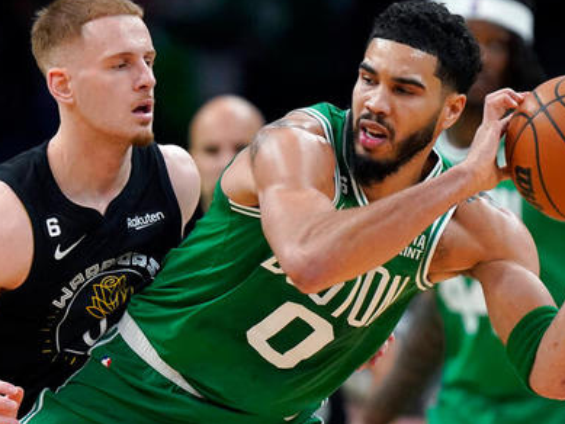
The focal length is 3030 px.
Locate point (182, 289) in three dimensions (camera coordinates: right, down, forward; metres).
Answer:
(-0.32, 0.25, 9.73)

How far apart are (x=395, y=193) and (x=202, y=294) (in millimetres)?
1188

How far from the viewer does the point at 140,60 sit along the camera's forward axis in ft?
32.7

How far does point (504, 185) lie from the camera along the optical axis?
39.2 ft

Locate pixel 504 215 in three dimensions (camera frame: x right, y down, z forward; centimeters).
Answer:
(73, 1, 990)

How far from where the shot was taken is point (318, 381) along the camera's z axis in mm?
9663

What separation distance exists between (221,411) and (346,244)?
1273 millimetres

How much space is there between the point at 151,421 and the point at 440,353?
3527mm

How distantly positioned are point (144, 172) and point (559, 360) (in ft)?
5.63

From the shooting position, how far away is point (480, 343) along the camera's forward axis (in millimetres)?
11804

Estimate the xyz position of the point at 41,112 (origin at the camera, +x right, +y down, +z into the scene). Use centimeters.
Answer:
(-174, -72, 2188)

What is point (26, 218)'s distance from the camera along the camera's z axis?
945 centimetres

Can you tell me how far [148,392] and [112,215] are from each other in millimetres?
618

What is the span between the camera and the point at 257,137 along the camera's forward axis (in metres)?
9.24

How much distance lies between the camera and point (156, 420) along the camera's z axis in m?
9.62

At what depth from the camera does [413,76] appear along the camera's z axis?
9.04m

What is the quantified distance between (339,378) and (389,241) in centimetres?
147

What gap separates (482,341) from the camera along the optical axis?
38.7 feet
